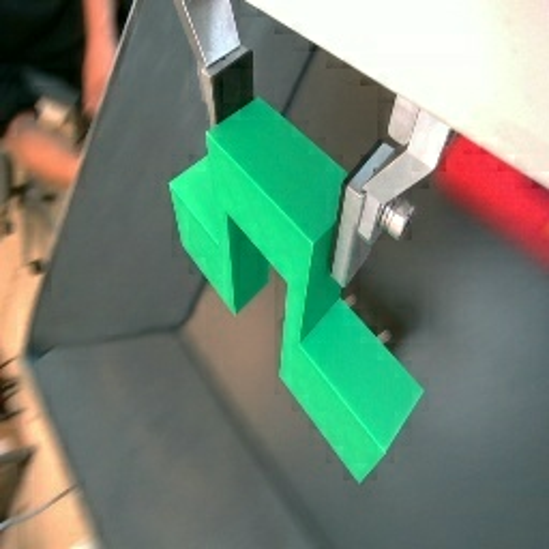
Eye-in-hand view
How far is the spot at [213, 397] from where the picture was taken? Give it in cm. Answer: Its depth is about 49.8 cm.
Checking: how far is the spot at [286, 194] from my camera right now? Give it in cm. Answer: About 12.9 cm from the camera.
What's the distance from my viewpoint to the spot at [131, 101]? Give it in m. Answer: Roughly 0.428 m.
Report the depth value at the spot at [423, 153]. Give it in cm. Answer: Roughly 9.5 cm from the viewpoint.
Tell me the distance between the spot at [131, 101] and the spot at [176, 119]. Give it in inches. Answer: Roughly 2.3 in in a straight line.
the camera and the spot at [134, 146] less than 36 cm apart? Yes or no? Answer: No.
